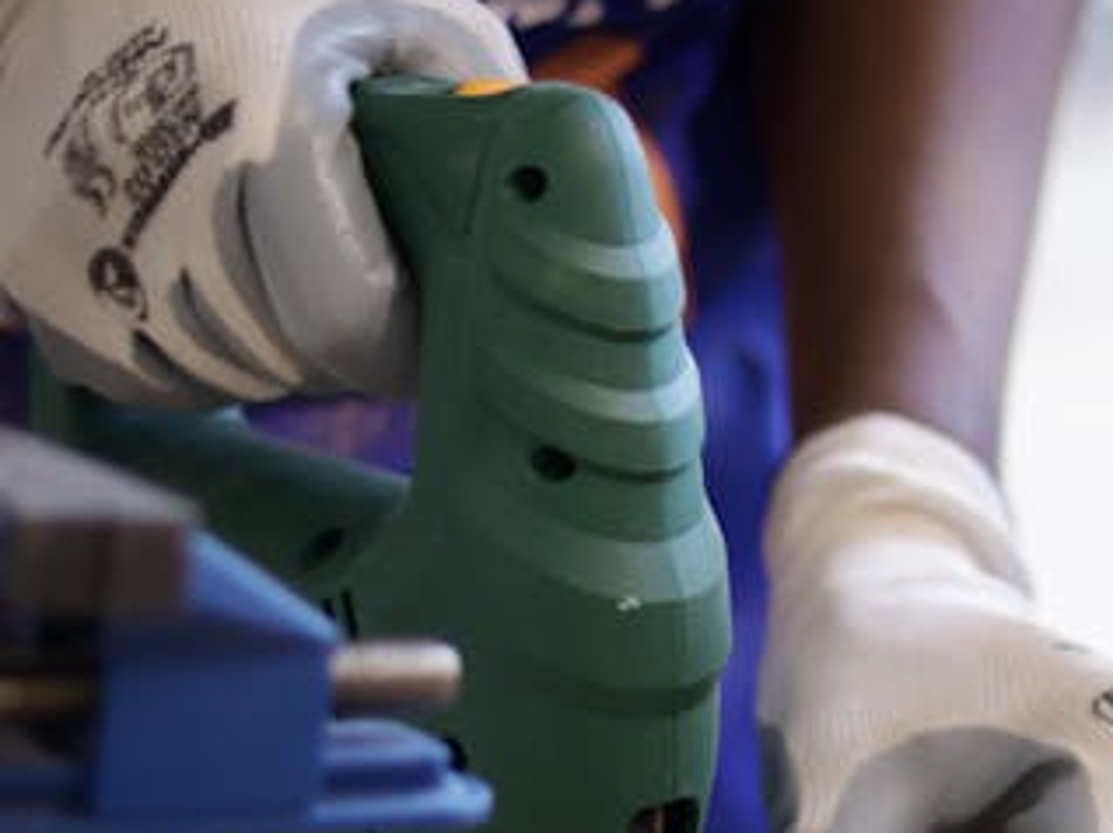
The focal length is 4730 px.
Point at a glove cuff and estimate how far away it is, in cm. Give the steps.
Position in the image: (890, 498)
Edge pixels: (775, 488), (1009, 512)
Apparent size = sqrt((1009 - 775)^2 + (512 - 488)^2) = 235 px
Actual size: about 5.6 cm
Depth = focal length * actual size / apparent size = 4730 * 5.6 / 235 = 112.7 cm
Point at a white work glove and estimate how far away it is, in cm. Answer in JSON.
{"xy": [1020, 827], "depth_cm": 97.0}
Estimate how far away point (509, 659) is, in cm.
89.3
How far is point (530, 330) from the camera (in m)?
0.89
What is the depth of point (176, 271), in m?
0.92
